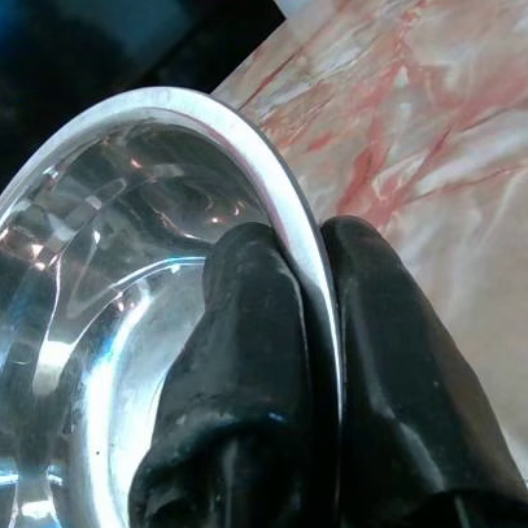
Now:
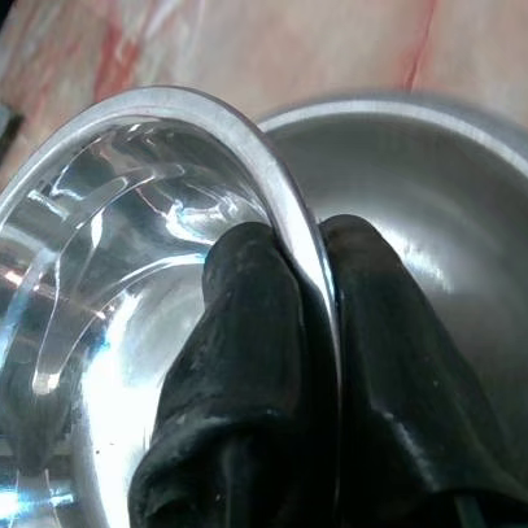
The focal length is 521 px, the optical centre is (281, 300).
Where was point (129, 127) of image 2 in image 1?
moved
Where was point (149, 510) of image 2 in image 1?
on the gripper
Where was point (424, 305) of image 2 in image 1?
on the gripper
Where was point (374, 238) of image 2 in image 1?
on the gripper
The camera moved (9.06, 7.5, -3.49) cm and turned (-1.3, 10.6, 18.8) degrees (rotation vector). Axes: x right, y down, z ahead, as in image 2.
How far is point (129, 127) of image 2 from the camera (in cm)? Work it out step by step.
Same point in image 1: it moved, so can't triangulate
Estimated depth ≈ 12.2 cm
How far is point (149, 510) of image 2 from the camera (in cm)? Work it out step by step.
Same point in image 1: it moves with the camera, so can't triangulate
Estimated depth ≈ 6.2 cm
